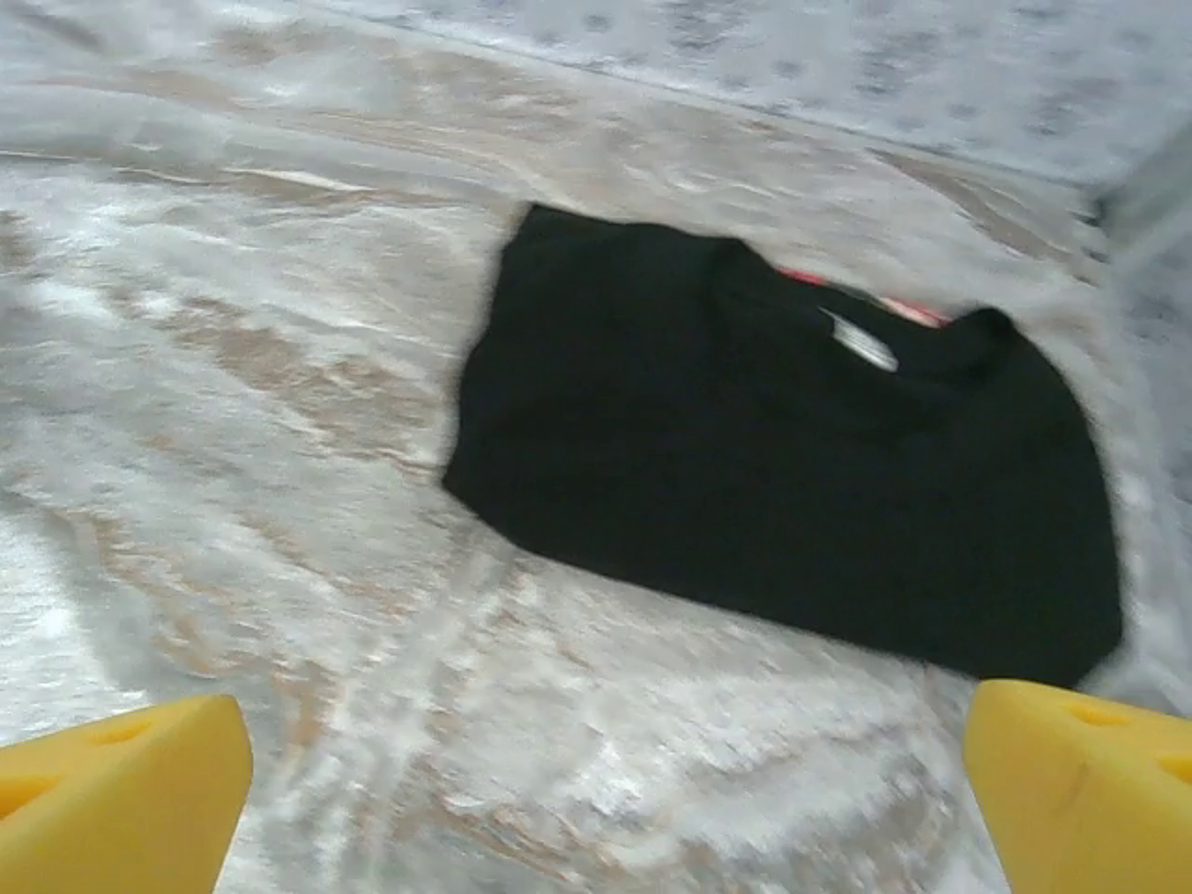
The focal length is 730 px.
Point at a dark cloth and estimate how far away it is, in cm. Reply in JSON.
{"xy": [680, 427], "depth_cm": 29.5}
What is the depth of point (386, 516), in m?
0.295
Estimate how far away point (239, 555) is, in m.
0.278
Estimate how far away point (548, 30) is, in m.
0.417
